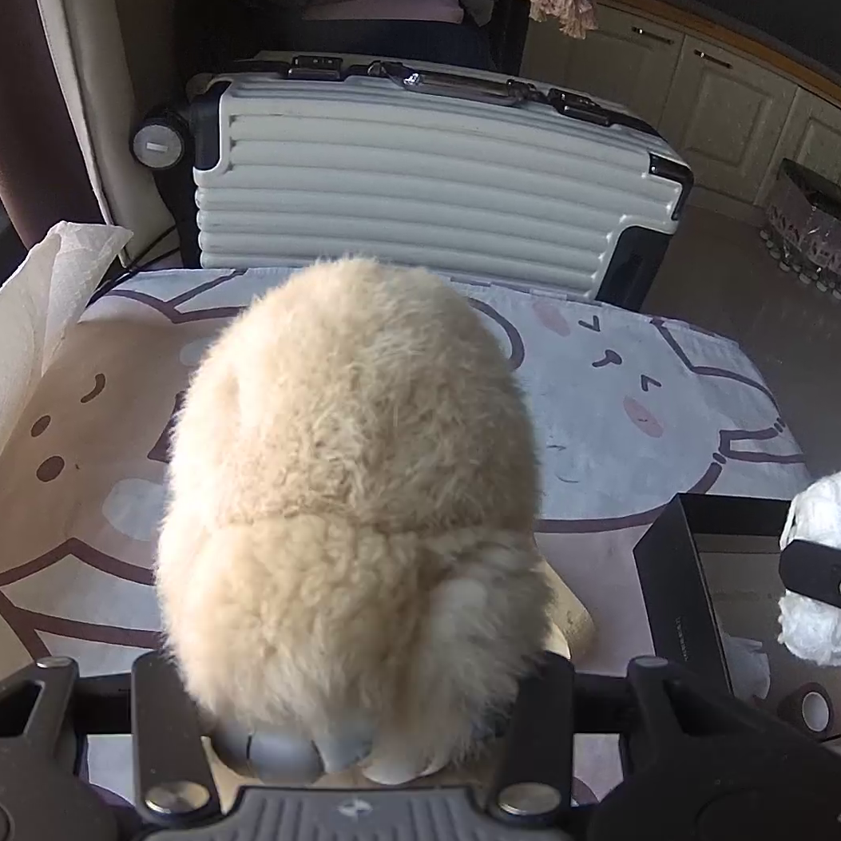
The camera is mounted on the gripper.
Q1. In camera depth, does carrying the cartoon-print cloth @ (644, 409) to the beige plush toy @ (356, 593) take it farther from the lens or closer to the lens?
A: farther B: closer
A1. B: closer

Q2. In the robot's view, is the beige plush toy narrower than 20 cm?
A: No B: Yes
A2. B: Yes

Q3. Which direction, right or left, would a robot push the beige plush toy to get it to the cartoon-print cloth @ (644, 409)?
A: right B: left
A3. A: right

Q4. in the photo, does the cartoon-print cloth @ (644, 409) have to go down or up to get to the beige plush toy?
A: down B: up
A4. A: down

